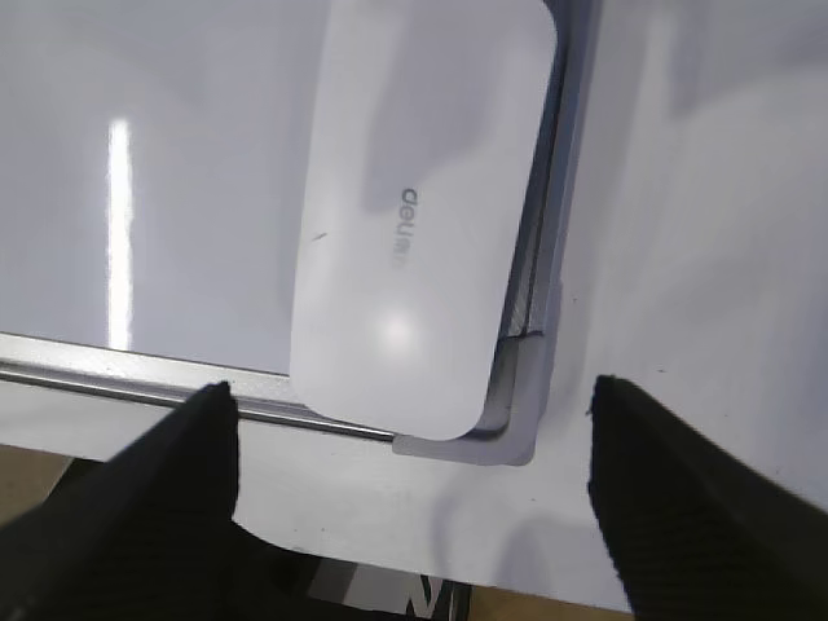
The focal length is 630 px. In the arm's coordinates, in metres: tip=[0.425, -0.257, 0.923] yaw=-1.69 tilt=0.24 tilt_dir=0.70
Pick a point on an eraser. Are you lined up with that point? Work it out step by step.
Eraser: at (421, 212)
Going straight down, the gripper lands at: (446, 320)
Gap right in the picture ≈ -0.008 m
Gap up in the picture ≈ 0.030 m
Picture right, in the arm's axes = (cos(yaw), sin(yaw)) = (cos(-1.69), sin(-1.69)) = (-0.119, -0.993)
Picture up, in the arm's axes = (-sin(yaw), cos(yaw)) = (0.993, -0.119)
Move = gap right × picture right + gap up × picture up = -0.008 × (-0.119, -0.993) + 0.030 × (0.993, -0.119) = (0.031, 0.004) m
Target = tip + move = (0.425, -0.257) + (0.031, 0.004) = (0.456, -0.253) m
Distance to move = √(0.031² + 0.004²) = 0.031 m
Lined up (within 0.02 m)? 0.031 ≥ 0.02, so no
